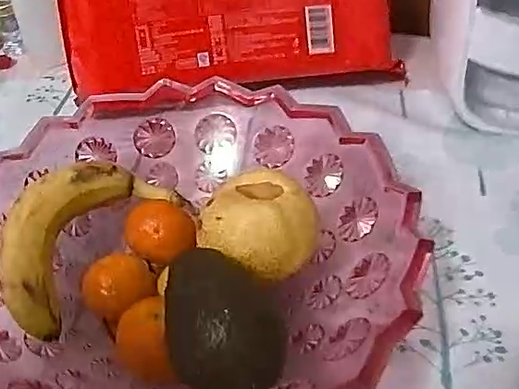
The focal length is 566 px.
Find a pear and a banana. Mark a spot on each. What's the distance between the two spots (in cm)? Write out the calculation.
Pear: at (264, 220), depth ≈ 29.1 cm
Banana: at (37, 239), depth ≈ 31.4 cm
Offset in the image plane ≈ 12.8 cm
Depth offset = 31.4 − 29.1 = 2.3 cm
Straight-line distance = √(offset in the image plane² + depth offset²) = √(12.8² + 2.3²) = 13.0 cm
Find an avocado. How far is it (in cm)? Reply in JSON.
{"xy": [224, 327], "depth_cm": 24.8}
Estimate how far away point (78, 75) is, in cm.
46.8
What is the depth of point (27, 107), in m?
0.518
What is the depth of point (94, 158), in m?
0.384
